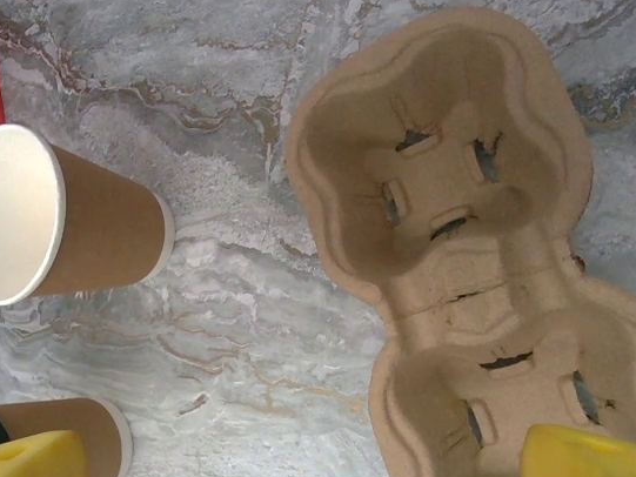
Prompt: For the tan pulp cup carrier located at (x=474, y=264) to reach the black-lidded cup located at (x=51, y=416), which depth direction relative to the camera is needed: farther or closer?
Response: farther

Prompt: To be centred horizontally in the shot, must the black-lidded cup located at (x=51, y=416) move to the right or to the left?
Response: right

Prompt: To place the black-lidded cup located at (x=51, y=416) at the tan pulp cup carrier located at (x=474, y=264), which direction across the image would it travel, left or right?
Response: right

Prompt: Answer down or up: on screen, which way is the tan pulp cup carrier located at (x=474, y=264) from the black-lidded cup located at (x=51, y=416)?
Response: up

